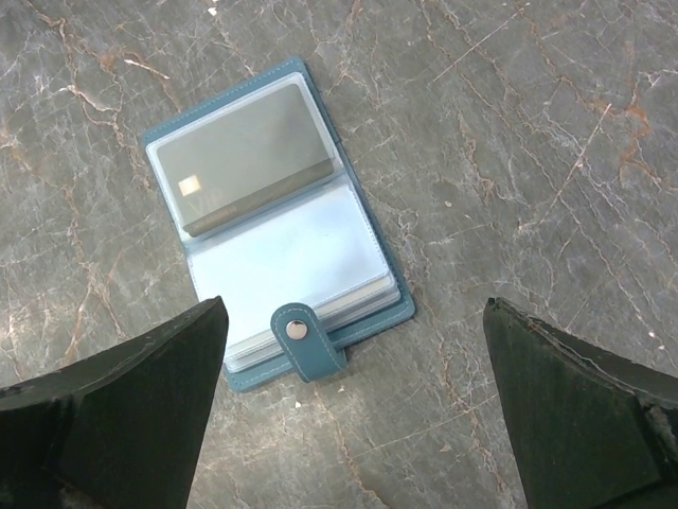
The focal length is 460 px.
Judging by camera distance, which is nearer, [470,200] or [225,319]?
[225,319]

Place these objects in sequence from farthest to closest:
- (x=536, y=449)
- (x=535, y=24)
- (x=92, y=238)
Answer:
(x=92, y=238) → (x=535, y=24) → (x=536, y=449)

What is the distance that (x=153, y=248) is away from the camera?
0.863 feet

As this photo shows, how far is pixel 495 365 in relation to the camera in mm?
138

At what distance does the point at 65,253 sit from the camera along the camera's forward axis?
27.3 cm

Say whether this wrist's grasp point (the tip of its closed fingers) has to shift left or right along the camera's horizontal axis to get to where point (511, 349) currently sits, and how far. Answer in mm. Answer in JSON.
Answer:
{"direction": "right", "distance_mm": 42}

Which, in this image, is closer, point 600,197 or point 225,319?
point 225,319

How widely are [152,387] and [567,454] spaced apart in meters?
0.086

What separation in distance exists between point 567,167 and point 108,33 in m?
0.284

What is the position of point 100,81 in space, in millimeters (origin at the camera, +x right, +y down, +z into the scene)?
(-147, -107, 287)

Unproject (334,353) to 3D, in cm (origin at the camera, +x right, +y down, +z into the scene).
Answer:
(-0.2, 4.6, 21.4)

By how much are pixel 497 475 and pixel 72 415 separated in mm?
198

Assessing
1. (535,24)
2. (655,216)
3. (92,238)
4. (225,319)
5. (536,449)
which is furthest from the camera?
(92,238)

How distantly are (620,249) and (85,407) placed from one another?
0.751 ft

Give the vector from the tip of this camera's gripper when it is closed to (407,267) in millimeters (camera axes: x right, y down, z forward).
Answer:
(30, -10, 85)

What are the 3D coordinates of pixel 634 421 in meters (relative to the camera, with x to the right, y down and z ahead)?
(0.045, 0.025, 0.067)

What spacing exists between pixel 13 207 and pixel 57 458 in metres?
0.274

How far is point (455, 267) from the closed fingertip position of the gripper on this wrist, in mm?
97

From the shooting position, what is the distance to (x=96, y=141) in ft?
0.922

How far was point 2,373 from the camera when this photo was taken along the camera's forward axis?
0.881 feet

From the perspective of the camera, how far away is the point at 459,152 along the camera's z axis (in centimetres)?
23.9

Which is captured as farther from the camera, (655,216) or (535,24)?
(535,24)

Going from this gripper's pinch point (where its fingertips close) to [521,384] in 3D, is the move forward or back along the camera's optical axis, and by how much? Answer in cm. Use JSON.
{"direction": "back", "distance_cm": 3.5}

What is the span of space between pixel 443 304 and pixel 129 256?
6.96 inches

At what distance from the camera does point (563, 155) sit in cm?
22.8

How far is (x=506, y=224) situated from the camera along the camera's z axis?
0.228 meters

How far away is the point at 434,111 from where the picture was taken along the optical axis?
0.801 ft
